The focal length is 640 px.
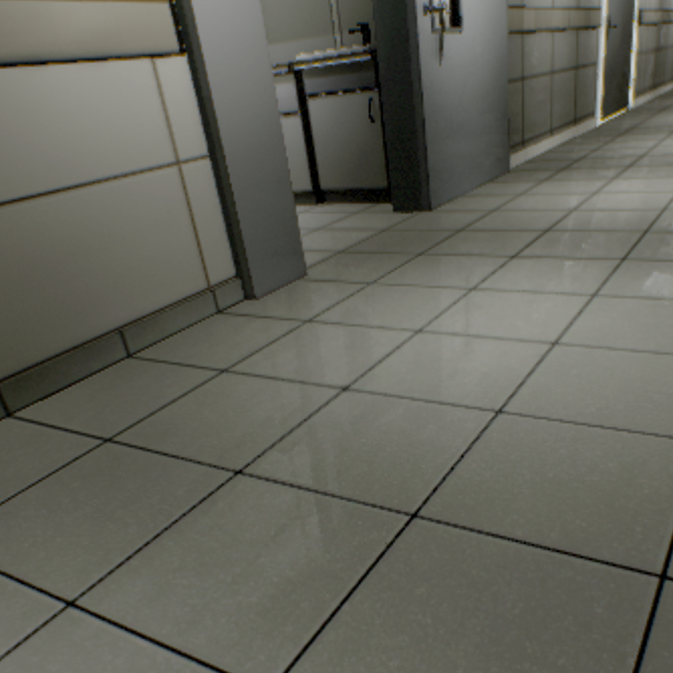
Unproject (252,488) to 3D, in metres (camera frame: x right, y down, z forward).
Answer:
(-0.20, 0.38, 1.53)

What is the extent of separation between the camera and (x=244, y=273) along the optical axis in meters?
3.00

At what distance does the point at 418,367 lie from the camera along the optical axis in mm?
2065

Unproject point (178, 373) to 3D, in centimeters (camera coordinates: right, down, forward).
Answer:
(-55, 15, 231)

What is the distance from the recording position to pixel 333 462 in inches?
62.7

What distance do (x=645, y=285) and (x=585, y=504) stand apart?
150cm

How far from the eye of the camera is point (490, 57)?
16.2 feet

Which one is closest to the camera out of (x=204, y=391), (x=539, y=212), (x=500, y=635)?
(x=500, y=635)

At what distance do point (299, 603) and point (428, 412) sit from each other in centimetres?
77

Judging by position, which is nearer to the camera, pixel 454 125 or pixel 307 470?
pixel 307 470

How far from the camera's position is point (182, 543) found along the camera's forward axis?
4.49 feet

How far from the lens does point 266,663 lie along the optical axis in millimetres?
1012

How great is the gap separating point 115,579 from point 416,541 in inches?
24.3

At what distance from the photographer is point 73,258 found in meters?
2.37

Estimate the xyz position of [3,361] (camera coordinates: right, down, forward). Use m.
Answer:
(-1.06, 0.10, 2.17)

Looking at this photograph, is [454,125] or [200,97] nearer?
[200,97]

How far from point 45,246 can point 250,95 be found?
1129 millimetres

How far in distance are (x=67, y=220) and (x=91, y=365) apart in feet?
1.63

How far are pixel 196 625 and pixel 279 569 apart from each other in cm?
19

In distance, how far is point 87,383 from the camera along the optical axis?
92.2 inches

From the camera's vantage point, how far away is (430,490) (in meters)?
1.41

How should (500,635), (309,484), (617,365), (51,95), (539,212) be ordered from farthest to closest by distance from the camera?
(539,212) > (51,95) > (617,365) > (309,484) > (500,635)

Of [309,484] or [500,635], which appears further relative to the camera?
[309,484]
